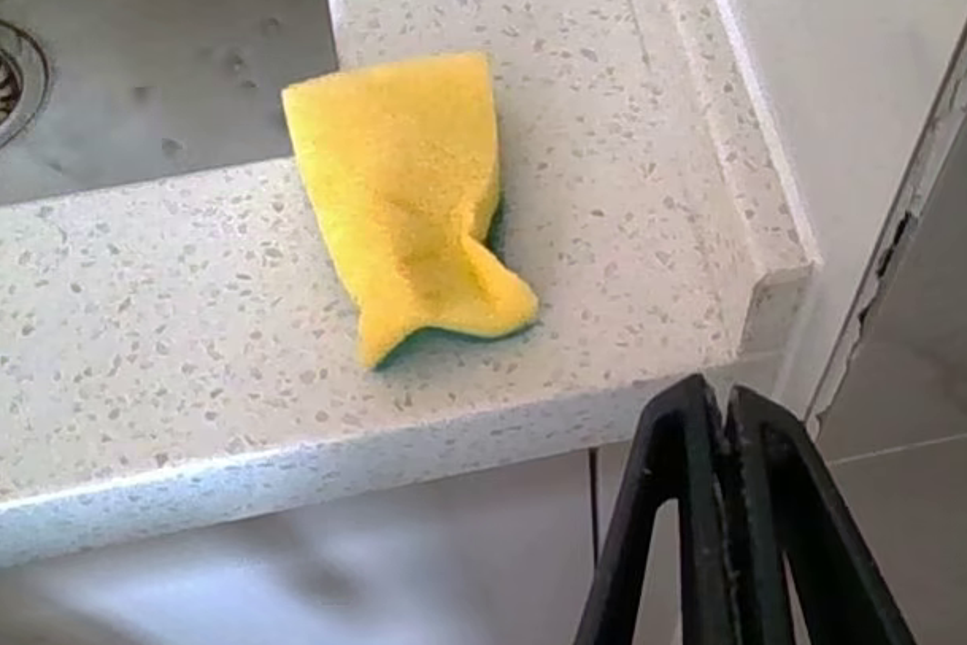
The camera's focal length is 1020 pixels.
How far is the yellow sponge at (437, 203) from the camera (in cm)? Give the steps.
True span ≈ 5.0 cm
Edges: (319, 228), (502, 190)
Apparent span = √((502 − 319)² + (228 − 190)²) = 187 px
Distance = focal length × true span / apparent span = 1020 × 5.0 / 187 = 27.3 cm
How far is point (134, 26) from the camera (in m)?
0.629
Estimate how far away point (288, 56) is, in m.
0.612
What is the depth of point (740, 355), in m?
0.277
